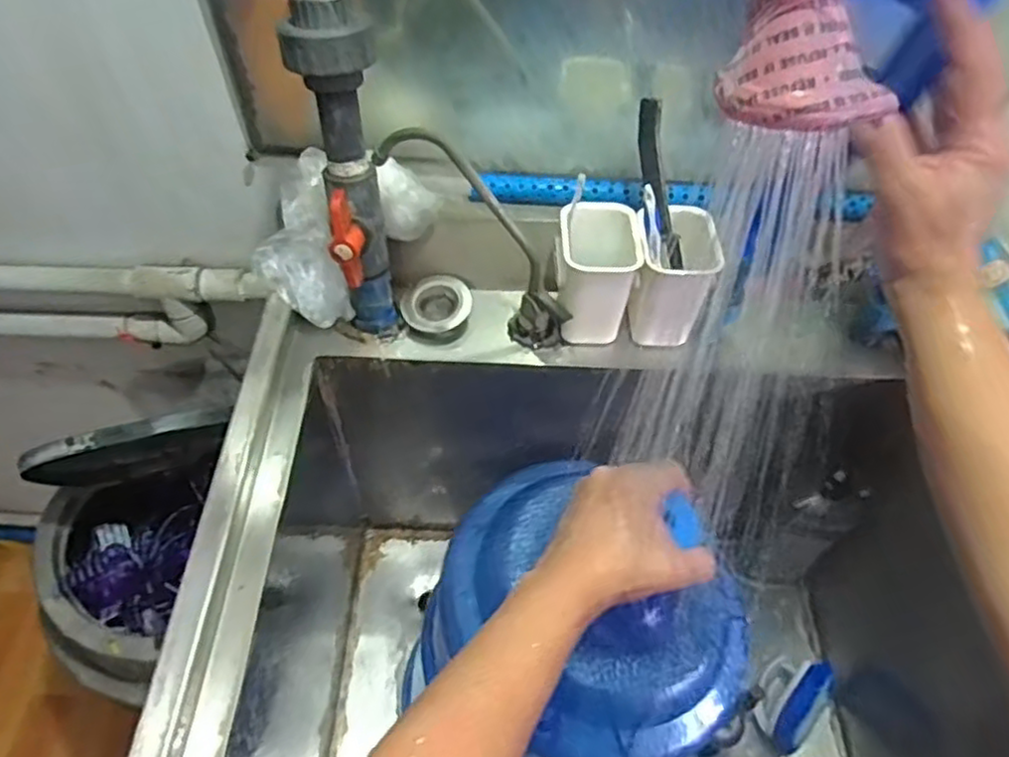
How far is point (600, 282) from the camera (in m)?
0.629
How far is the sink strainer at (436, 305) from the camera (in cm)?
70.5
